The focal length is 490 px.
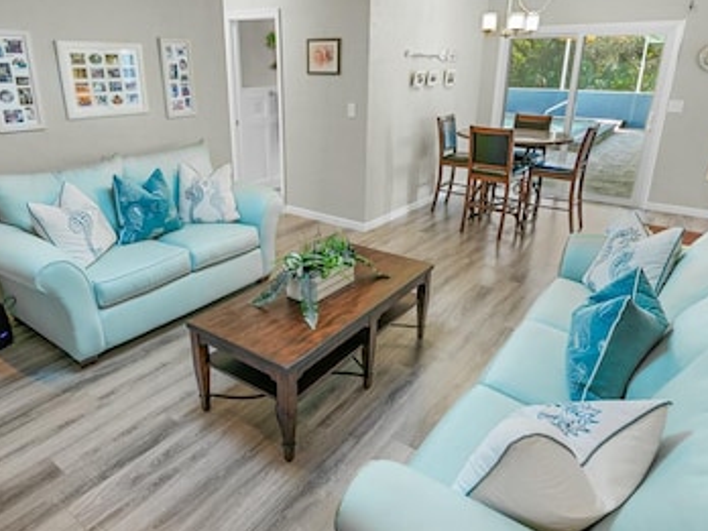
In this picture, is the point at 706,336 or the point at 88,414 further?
the point at 88,414

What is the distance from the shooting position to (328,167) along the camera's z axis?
463 centimetres

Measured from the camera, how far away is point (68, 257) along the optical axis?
2.31 m

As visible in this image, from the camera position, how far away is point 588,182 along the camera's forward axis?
5.81 m

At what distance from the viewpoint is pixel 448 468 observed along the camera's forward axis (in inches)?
53.7

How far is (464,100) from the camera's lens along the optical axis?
229 inches

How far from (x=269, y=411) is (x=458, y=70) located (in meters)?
4.62

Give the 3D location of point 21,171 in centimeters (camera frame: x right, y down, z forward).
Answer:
(-197, -56, 278)

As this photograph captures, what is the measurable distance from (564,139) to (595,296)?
313 centimetres

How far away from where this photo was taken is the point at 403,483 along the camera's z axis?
1.10m

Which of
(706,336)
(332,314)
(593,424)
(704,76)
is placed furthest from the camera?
(704,76)

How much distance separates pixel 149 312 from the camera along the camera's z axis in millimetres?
2647

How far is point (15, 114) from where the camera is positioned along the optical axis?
2.67 meters

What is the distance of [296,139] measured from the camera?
15.6 feet

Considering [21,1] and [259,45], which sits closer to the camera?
[21,1]

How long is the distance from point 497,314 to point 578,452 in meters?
2.19

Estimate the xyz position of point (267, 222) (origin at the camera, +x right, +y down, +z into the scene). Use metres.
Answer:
(-0.59, -0.30, 3.25)

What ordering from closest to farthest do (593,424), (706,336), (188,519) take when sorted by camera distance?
(593,424)
(706,336)
(188,519)

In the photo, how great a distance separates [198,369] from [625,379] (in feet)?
5.38

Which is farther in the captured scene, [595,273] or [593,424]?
[595,273]

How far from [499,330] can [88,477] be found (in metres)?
2.20

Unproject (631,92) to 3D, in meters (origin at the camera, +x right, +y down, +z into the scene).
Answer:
(2.99, -1.89, 5.19)

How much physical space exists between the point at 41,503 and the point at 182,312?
1.23 metres
